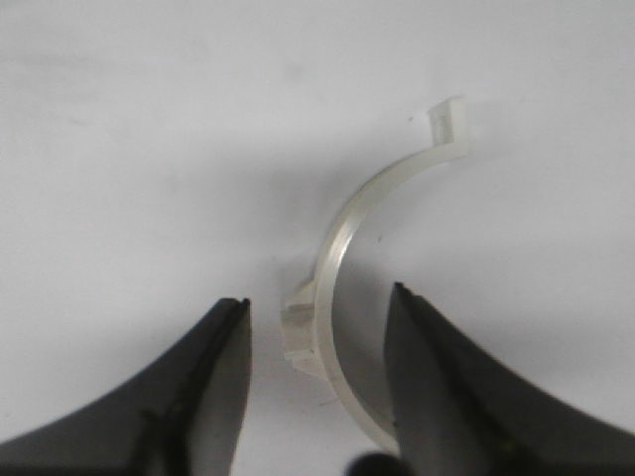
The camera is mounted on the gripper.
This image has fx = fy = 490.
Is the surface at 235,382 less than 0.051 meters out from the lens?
no
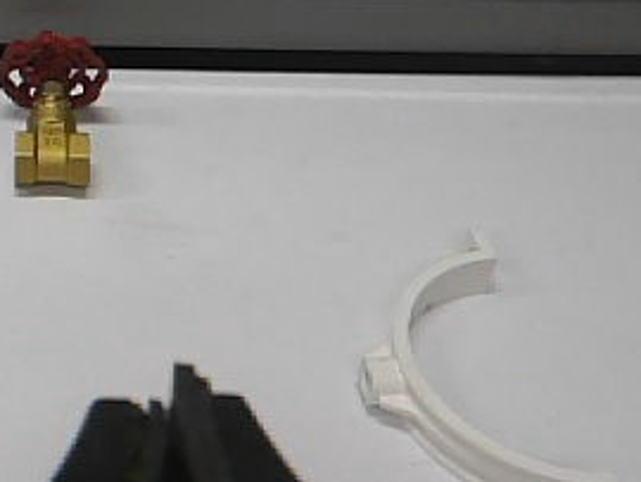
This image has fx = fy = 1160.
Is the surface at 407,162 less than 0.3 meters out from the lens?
no
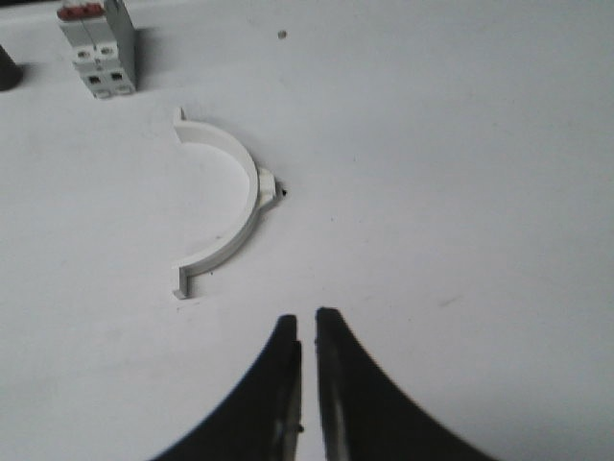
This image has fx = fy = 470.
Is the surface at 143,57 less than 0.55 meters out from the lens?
yes
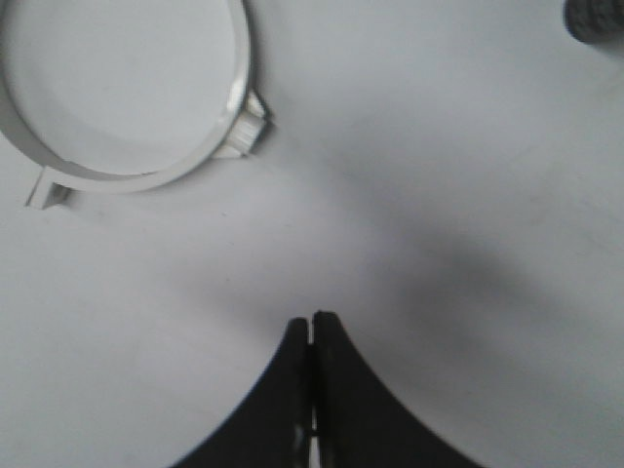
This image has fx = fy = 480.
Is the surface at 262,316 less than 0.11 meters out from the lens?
no
